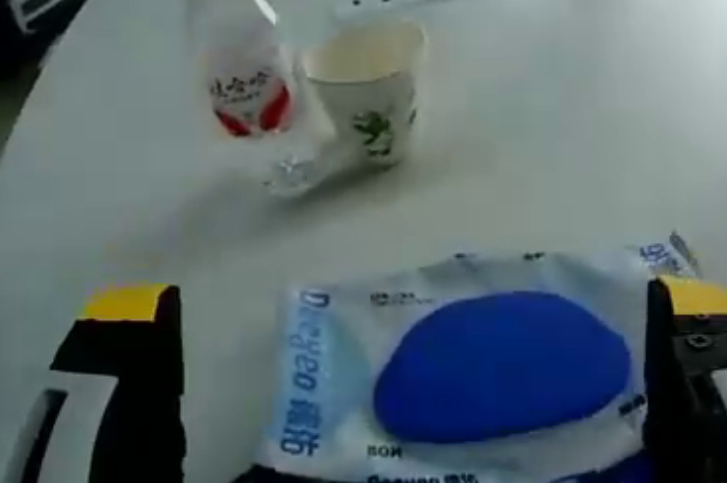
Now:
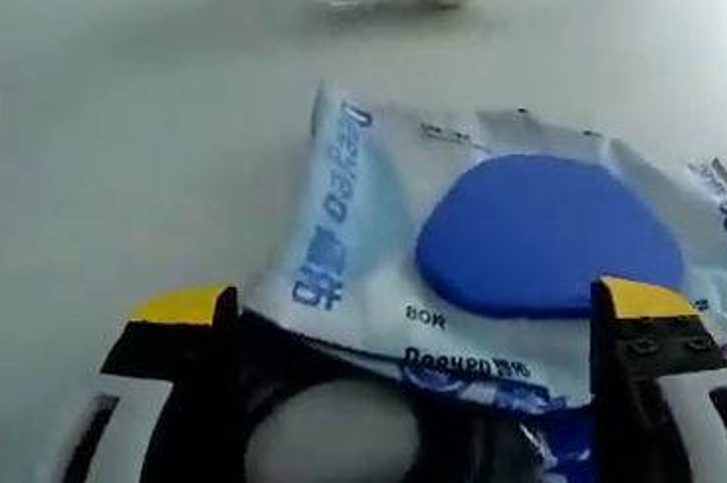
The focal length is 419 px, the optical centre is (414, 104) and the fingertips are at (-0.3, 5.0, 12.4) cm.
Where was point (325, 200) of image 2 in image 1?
[295, 378]
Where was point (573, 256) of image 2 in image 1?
[518, 378]
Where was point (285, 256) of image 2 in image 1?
[270, 425]
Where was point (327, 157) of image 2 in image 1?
[291, 345]
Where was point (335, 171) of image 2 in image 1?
[299, 354]
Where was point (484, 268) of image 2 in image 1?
[434, 406]
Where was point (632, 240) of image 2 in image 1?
[579, 349]
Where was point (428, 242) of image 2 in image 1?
[382, 396]
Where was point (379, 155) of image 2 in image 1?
[338, 329]
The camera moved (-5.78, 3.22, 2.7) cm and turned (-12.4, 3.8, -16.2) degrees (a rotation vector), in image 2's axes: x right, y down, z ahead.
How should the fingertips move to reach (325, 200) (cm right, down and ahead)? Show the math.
In image 1: (295, 378)
Lens distortion: too large to triangulate
Estimated depth ~ 13.3 cm
Right of the camera ~ -2.9 cm
Down from the camera ~ 3.2 cm
Offset = (right, down, depth) - fingertips = (-2.9, 3.2, 13.3) - (-0.3, 5.0, 12.4) = (-2.6, -1.8, 0.9) cm
Between the fingers? no
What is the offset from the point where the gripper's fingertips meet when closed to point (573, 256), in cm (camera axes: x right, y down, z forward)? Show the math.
In image 1: (518, 378)
Lens distortion: too large to triangulate
Estimated depth ~ 13.9 cm
Right of the camera ~ 5.9 cm
Down from the camera ~ 5.6 cm
Offset = (right, down, depth) - fingertips = (5.9, 5.6, 13.9) - (-0.3, 5.0, 12.4) = (6.2, 0.6, 1.5) cm
Between the fingers? no
